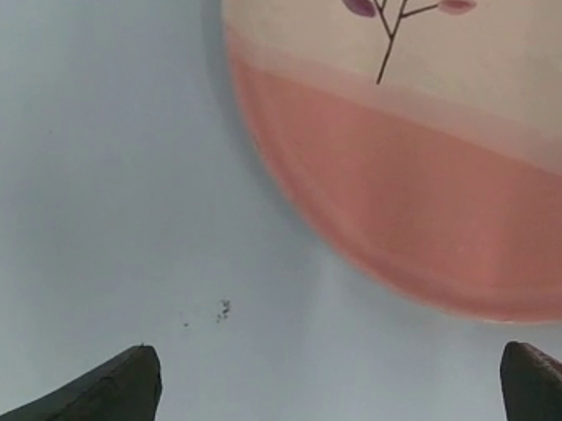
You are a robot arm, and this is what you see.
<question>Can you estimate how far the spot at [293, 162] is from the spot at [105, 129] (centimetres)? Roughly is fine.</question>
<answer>Approximately 7 centimetres.</answer>
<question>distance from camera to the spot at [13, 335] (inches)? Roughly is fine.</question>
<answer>Roughly 9 inches.</answer>
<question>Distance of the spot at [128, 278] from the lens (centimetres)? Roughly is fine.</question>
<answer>Looks like 22 centimetres.</answer>
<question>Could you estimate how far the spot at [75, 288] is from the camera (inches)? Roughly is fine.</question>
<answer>Its depth is about 9 inches.</answer>
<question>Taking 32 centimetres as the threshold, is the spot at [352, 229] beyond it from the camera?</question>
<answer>no</answer>
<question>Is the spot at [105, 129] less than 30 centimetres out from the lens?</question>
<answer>yes</answer>
